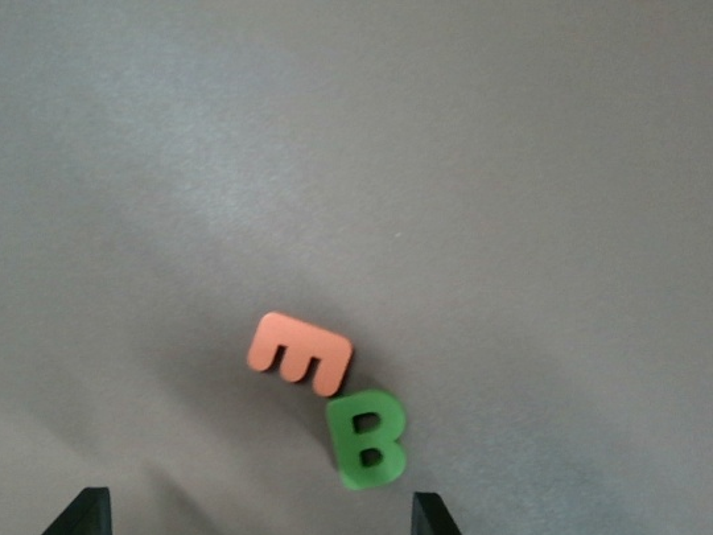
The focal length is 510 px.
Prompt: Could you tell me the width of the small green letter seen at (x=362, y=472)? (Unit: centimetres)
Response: 2.3 cm

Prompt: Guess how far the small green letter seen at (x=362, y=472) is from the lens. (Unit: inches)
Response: 6.7 in

